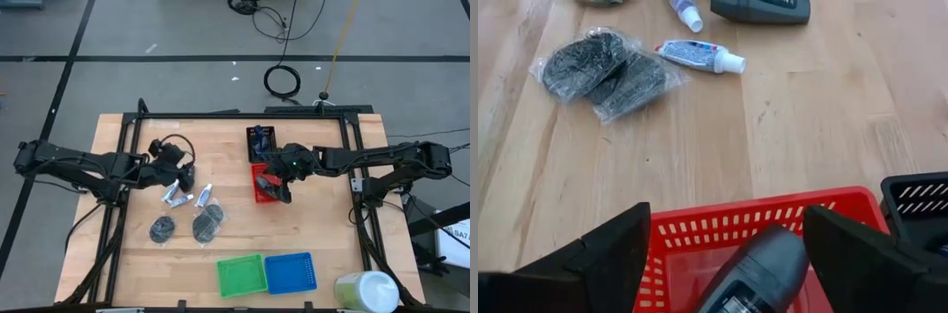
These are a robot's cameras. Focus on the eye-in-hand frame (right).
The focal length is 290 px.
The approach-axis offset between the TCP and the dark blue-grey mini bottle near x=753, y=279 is 3.6 centimeters.
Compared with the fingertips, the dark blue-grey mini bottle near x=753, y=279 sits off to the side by 2.2 centimeters to the right.
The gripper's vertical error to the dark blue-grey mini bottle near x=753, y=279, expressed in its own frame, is 6.5 centimeters down.
